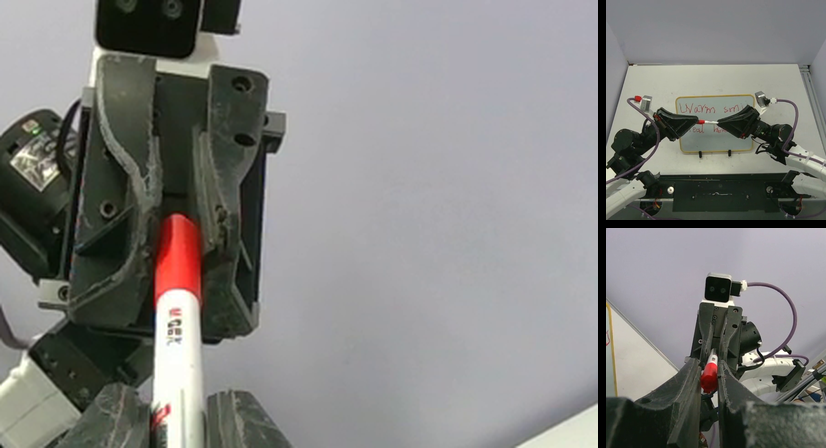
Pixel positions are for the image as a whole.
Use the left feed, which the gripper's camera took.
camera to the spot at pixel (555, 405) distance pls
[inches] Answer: ~30.4 inches
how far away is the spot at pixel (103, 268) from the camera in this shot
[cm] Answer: ~26.2 centimeters
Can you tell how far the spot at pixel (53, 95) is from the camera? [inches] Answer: ~27.5 inches
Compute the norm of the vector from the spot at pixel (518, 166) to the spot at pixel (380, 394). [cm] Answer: ~24.5 centimeters
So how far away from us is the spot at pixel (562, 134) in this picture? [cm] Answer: ~71.8 centimeters
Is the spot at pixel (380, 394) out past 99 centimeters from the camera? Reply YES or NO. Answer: NO
